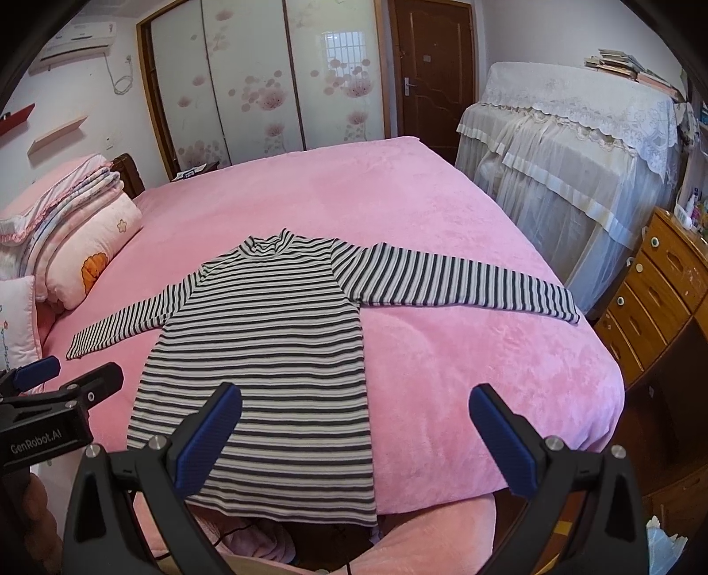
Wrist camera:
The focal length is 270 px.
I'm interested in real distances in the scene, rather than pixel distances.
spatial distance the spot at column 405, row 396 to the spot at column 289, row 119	86.6 in.
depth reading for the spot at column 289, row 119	68.2 in.
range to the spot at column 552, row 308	15.7 in.
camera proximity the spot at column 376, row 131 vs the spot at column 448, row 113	The spot at column 376, row 131.
